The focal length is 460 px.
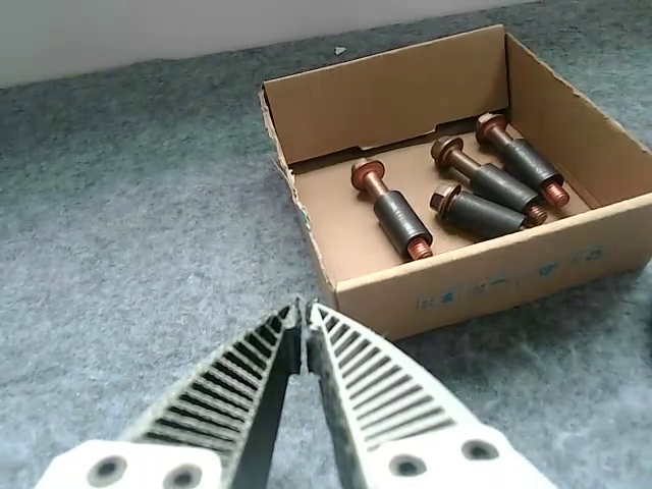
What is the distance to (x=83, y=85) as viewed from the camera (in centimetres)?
39.6

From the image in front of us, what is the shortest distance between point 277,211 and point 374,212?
0.06m

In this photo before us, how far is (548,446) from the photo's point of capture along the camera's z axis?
0.570ft

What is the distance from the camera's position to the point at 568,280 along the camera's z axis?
20.9 cm

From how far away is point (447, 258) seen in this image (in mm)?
171

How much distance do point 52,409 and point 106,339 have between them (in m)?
0.04

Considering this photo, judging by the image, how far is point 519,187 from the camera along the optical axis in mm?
237

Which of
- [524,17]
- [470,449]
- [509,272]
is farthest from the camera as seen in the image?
[524,17]

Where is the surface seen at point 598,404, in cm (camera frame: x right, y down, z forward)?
(10.8, 6.4, 18.1)

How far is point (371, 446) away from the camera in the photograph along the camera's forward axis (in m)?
0.08

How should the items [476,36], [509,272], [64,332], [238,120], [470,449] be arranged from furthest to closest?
[238,120], [476,36], [64,332], [509,272], [470,449]

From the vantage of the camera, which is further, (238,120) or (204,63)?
(204,63)

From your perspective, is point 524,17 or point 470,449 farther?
point 524,17

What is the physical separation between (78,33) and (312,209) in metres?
0.28

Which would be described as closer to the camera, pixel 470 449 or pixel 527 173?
pixel 470 449

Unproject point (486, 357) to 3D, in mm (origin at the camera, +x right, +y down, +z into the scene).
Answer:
(70, 49, 199)

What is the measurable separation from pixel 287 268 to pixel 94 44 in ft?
0.97

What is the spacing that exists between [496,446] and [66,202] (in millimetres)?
302

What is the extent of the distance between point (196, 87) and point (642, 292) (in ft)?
1.09

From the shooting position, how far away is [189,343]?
220 millimetres

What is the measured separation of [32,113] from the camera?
0.38 metres

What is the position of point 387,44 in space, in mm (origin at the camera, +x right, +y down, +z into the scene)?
(52, -166, 385)

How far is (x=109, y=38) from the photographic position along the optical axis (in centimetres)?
39.2
